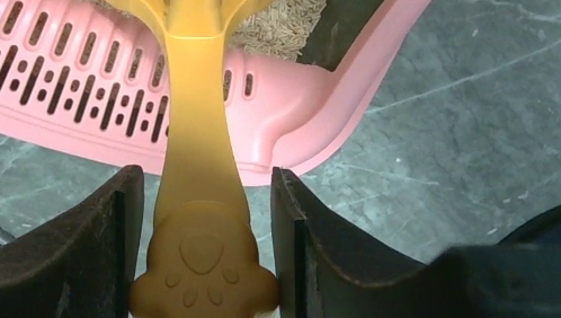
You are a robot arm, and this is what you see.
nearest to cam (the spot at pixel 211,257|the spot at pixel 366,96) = The spot at pixel 211,257.
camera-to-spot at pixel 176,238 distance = 12.5 centimetres.
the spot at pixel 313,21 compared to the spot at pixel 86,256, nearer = The spot at pixel 86,256.
